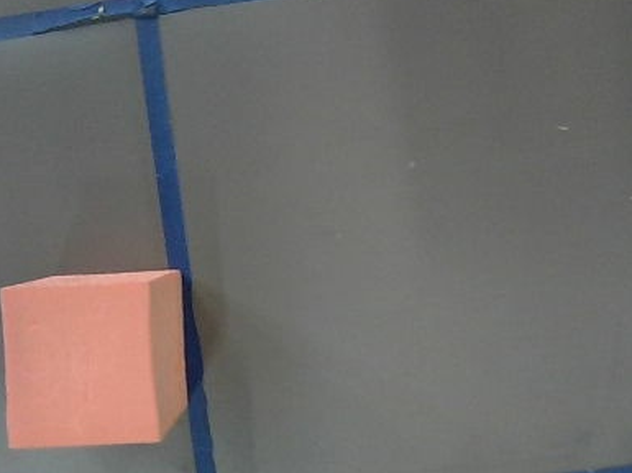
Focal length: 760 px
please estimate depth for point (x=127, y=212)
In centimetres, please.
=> 34.0 centimetres
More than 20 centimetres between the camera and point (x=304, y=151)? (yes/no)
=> Yes
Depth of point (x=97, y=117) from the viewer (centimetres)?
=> 33.8 centimetres
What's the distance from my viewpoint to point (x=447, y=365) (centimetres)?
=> 34.3 centimetres
